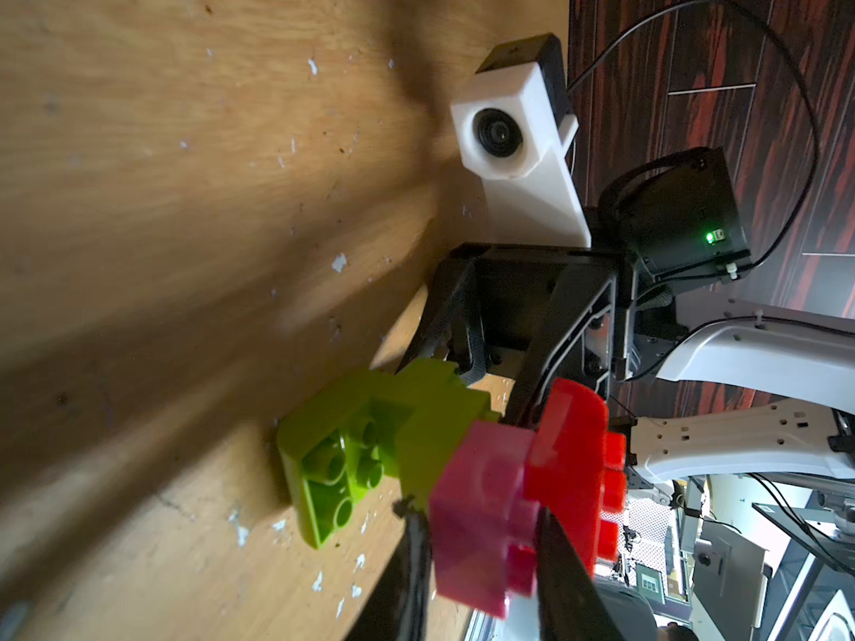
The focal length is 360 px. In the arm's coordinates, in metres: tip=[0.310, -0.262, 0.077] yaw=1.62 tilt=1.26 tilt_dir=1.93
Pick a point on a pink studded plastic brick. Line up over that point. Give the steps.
Pink studded plastic brick: pixel (465, 551)
Going straight down, the gripper lands at: (320, 492)
Gap right in the image ≈ 0.005 m
Gap up in the image ≈ -0.011 m
Image right, in the arm's axes = (cos(yaw), sin(yaw)) = (cos(1.62), sin(1.62)) = (-0.049, 0.999)
Image up, in the arm's axes = (-sin(yaw), cos(yaw)) = (-0.999, -0.049)
Move = gap right × image right + gap up × image up = 0.005 × (-0.049, 0.999) + (-0.011) × (-0.999, -0.049) = (0.011, 0.006) m
New position = tip + move = (0.310, -0.262) + (0.011, 0.006) = (0.321, -0.256) m
Distance to move = √(0.011² + 0.006²) = 0.013 m
Already lined up (within 0.02 m)? 0.013 < 0.02, so yes
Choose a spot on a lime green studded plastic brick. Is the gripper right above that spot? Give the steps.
Lime green studded plastic brick: pixel (385, 424)
Going straight down, the gripper lands at: (320, 492)
Gap right in the image ≈ 0.023 m
Gap up in the image ≈ 0.012 m
Image right, in the arm's axes = (cos(yaw), sin(yaw)) = (cos(1.62), sin(1.62)) = (-0.049, 0.999)
Image up, in the arm's axes = (-sin(yaw), cos(yaw)) = (-0.999, -0.049)
Move = gap right × image right + gap up × image up = 0.023 × (-0.049, 0.999) + 0.012 × (-0.999, -0.049) = (-0.013, 0.022) m
New position = tip + move = (0.310, -0.262) + (-0.013, 0.022) = (0.297, -0.240) m
Distance to move = √((-0.013)² + 0.022²) = 0.026 m
Lined up (within 0.02 m)? 0.026 ≥ 0.02, so no
